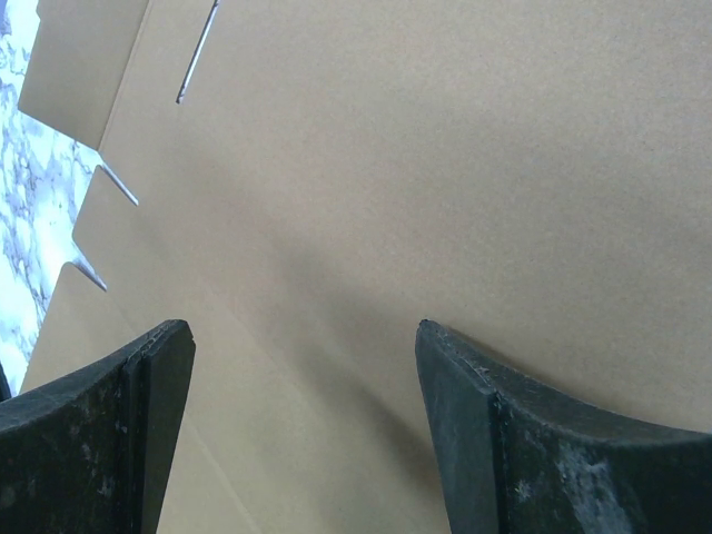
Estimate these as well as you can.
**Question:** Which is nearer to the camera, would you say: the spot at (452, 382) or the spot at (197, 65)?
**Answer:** The spot at (452, 382)

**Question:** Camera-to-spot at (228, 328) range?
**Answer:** 215 mm

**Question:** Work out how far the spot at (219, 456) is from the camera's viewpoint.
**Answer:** 212 mm

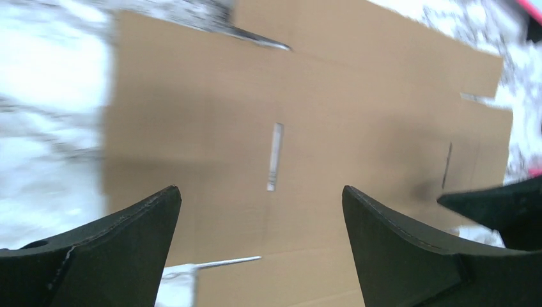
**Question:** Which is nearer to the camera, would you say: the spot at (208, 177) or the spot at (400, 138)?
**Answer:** The spot at (208, 177)

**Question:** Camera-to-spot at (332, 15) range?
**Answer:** 243 mm

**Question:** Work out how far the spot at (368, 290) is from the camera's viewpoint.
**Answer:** 111 mm

